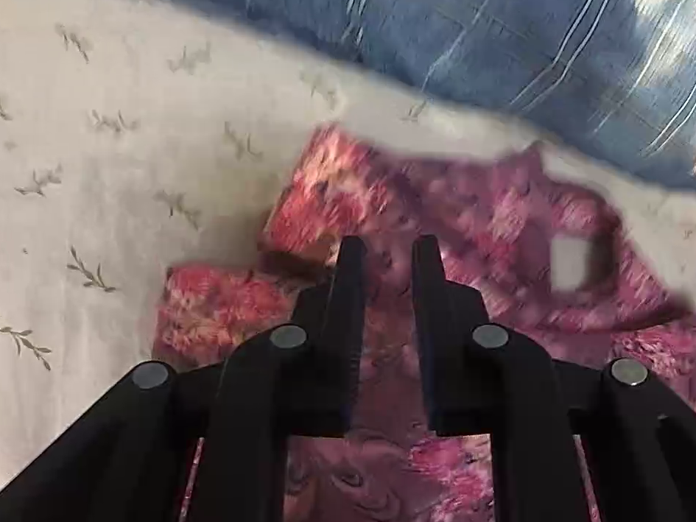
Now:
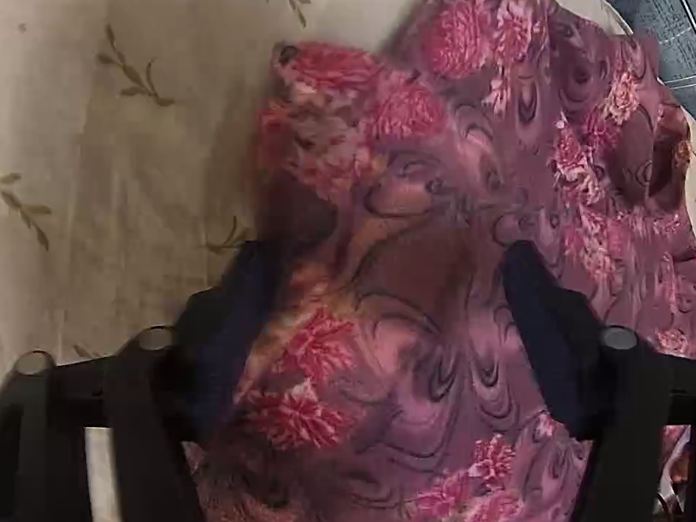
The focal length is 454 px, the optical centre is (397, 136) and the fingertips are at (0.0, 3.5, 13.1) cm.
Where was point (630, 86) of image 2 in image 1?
[517, 203]
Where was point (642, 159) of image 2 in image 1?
[541, 267]
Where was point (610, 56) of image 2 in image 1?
[483, 185]
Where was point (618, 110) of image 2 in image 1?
[508, 229]
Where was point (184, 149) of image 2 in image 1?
[124, 316]
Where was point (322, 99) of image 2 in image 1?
[184, 301]
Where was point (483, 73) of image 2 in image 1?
[320, 244]
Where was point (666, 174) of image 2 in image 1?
[611, 261]
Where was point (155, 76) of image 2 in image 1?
[102, 274]
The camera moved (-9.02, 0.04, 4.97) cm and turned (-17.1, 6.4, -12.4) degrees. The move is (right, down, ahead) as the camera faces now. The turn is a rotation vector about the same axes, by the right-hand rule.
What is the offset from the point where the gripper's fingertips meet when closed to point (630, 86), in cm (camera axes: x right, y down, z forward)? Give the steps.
In image 1: (517, 203)
Lens distortion: too large to triangulate
Estimated depth ≈ 23.2 cm
Right of the camera ≈ 13.2 cm
Down from the camera ≈ -2.8 cm
Offset = (right, down, depth) − fingertips = (13.2, -2.8, 23.2) − (0.0, 3.5, 13.1) = (13.2, -6.3, 10.1) cm
Between the fingers? no
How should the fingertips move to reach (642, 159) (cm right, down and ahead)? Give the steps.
In image 1: (541, 267)
Lens distortion: too large to triangulate
Estimated depth ≈ 24.0 cm
Right of the camera ≈ 14.5 cm
Down from the camera ≈ 1.3 cm
Offset = (right, down, depth) − fingertips = (14.5, 1.3, 24.0) − (0.0, 3.5, 13.1) = (14.5, -2.2, 10.9) cm
Between the fingers? no
